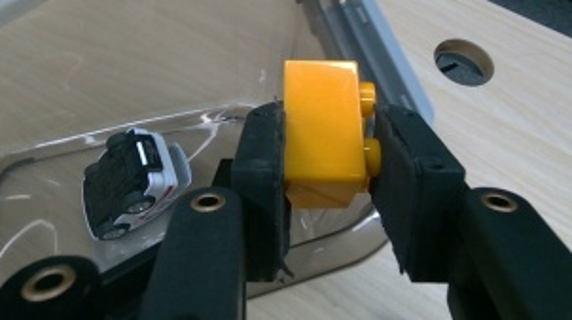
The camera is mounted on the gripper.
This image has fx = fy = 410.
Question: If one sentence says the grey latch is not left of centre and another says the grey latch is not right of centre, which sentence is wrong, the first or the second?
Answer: the second

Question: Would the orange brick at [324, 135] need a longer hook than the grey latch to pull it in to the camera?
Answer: no

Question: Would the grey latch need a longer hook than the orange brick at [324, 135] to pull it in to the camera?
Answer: yes

